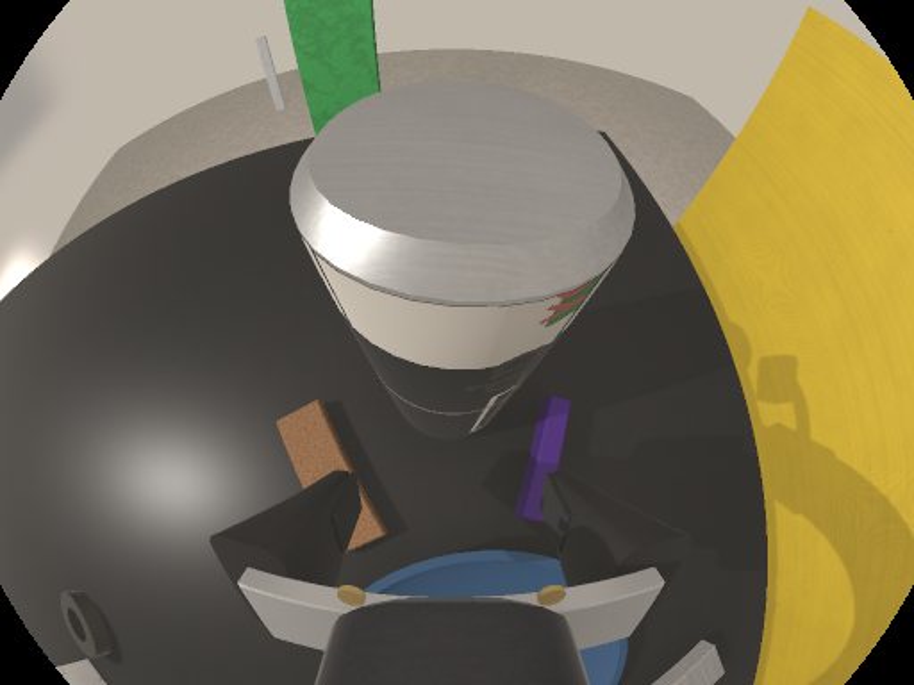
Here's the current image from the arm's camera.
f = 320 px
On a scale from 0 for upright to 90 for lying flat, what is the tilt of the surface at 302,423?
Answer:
approximately 90°
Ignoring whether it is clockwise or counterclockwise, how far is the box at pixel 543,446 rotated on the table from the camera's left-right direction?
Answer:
approximately 74°
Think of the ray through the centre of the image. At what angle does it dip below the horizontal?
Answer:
approximately 66°
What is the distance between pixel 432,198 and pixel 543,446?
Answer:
approximately 126 mm
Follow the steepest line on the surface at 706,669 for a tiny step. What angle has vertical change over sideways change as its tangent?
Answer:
approximately 1°
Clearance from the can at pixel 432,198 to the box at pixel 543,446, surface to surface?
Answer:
approximately 21 mm
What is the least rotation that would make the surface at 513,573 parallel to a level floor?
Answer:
approximately 30°
